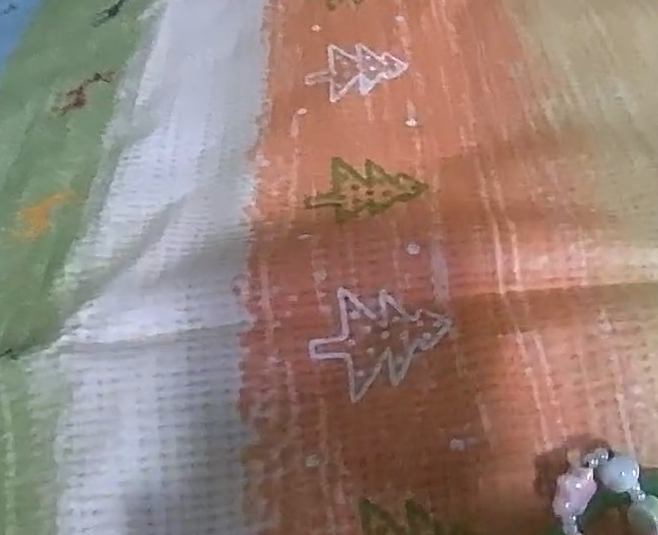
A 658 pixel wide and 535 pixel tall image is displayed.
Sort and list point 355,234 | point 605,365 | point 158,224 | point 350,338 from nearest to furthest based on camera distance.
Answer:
point 605,365 → point 350,338 → point 355,234 → point 158,224

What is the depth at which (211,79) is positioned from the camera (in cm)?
27.2

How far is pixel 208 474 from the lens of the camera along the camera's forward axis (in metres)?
0.16

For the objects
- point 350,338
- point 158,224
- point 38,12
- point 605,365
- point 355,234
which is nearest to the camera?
point 605,365

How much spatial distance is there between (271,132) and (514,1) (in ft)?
0.44

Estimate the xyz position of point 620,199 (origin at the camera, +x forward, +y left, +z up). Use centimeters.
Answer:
(19.0, -9.6, 2.6)

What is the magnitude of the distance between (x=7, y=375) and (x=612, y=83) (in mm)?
256

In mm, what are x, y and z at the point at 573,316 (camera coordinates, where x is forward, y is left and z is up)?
(169, -72, -13)

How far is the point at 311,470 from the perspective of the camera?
0.16 metres

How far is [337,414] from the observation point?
168 mm

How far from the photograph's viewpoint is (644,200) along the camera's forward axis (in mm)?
188

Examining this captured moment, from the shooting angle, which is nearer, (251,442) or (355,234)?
(251,442)

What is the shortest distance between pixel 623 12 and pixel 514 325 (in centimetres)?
18.4

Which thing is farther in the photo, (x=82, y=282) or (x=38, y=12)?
(x=38, y=12)

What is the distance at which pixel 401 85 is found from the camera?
243 mm

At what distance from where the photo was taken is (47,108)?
297mm

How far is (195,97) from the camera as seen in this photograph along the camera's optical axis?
0.874 feet

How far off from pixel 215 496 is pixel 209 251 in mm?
85

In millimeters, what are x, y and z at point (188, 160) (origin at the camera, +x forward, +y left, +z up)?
(242, 58, 44)

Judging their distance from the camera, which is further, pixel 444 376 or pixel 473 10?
pixel 473 10

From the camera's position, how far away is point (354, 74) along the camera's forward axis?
9.96 inches

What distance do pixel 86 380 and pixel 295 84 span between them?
0.14m

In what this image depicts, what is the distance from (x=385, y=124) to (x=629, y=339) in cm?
12.3
